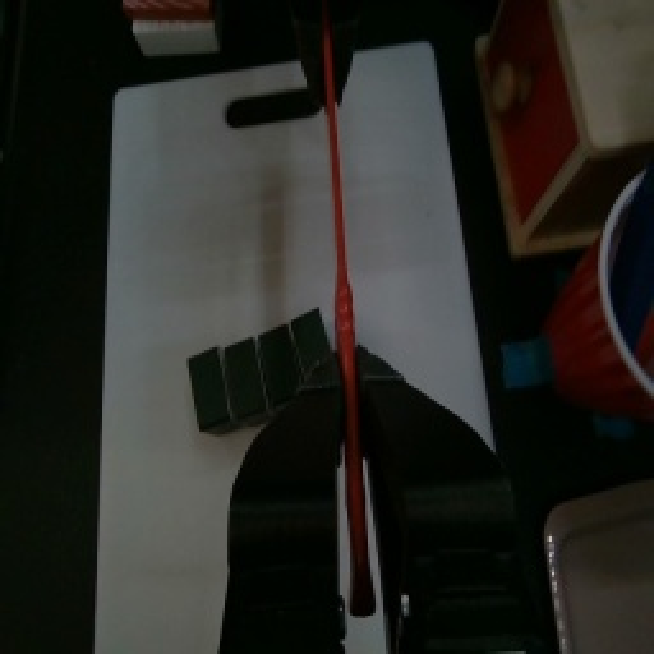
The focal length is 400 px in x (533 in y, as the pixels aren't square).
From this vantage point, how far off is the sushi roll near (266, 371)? 25.8 centimeters
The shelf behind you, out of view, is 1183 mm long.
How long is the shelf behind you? The shelf is 1183 mm long.
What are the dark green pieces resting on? The white cutting board.
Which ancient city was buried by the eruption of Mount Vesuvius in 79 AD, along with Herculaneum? Pompeii.
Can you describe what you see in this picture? A dark gripper holds a thin red object over a white cutting board with a row of dark green pieces, beside a red container with a white rim and a wooden box with a red front.
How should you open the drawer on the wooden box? Pull gently on its round knob.
